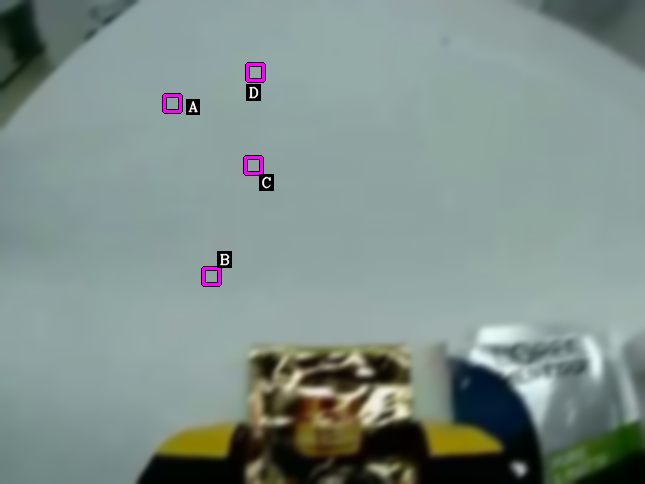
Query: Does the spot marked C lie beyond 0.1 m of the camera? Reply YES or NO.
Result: YES.
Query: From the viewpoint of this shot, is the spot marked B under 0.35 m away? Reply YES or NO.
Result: YES.
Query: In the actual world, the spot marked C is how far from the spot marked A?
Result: About 0.107 m.
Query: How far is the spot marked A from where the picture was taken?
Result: About 0.241 m.
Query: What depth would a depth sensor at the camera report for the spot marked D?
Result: About 0.272 m.
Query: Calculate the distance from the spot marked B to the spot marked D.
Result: About 0.199 m.
